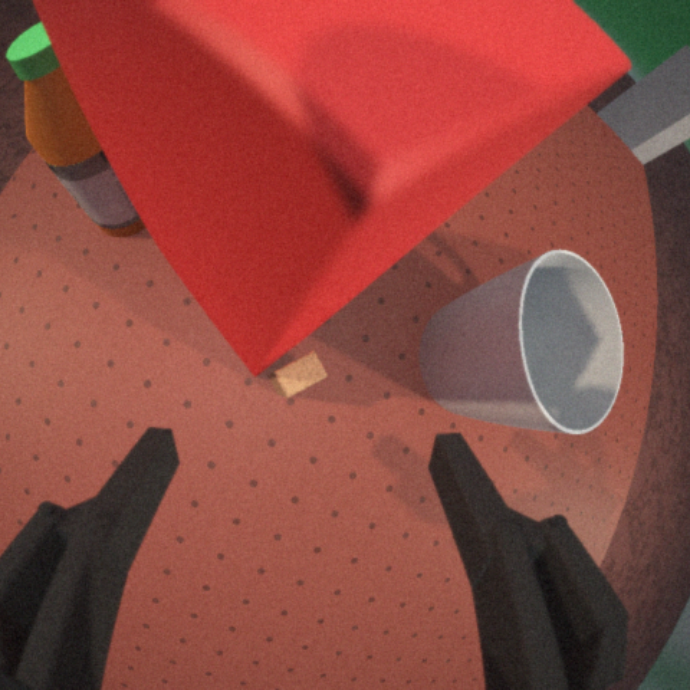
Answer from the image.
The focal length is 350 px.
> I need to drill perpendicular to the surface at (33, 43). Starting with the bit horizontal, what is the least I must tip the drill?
89 degrees
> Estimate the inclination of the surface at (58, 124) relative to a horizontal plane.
65 degrees
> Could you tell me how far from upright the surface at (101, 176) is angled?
0 degrees
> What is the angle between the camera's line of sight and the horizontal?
73 degrees
